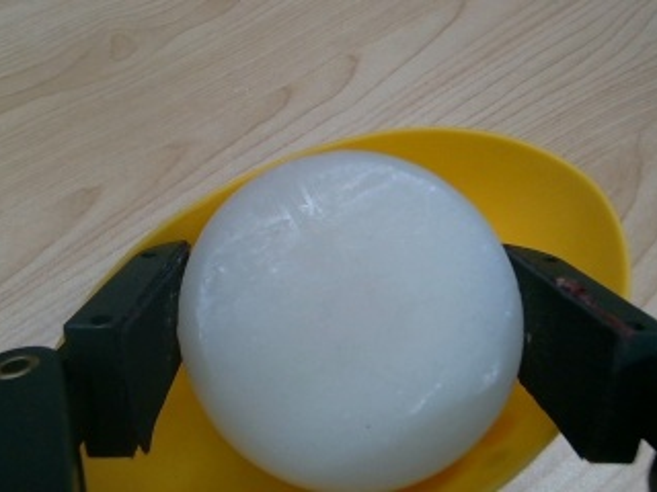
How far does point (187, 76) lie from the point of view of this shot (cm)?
17.8 centimetres

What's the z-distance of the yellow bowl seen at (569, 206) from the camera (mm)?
108 millimetres

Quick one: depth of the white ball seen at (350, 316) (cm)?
7.0 centimetres

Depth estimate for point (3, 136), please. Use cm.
15.9 centimetres

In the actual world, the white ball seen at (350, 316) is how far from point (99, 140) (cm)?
13.8 centimetres

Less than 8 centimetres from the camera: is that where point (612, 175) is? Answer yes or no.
no

